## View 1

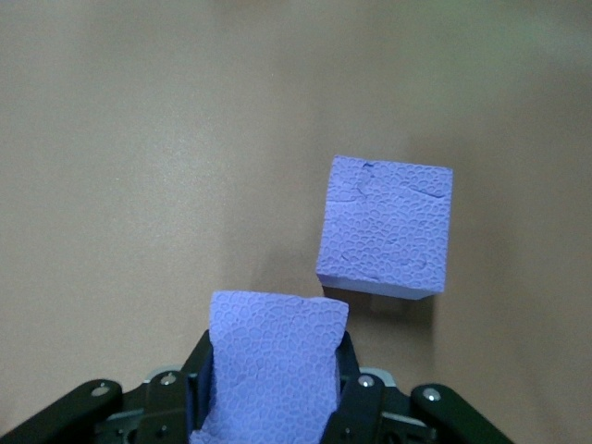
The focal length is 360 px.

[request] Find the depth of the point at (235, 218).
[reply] around 9.1 inches
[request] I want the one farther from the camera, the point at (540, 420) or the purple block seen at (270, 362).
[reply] the point at (540, 420)
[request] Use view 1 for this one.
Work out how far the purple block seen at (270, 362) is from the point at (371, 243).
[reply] around 2.8 inches
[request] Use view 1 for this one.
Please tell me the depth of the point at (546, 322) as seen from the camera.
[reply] around 9.0 inches
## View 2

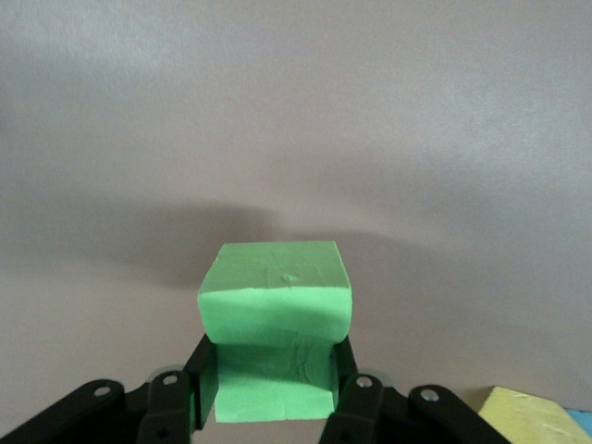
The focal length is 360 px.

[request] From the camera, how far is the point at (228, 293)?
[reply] around 5.1 inches
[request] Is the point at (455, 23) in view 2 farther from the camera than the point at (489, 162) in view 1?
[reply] nope
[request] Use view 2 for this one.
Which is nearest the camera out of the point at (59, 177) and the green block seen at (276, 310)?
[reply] the green block seen at (276, 310)
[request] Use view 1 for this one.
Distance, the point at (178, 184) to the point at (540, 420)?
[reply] around 10.5 inches
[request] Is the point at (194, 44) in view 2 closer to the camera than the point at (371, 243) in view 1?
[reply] nope
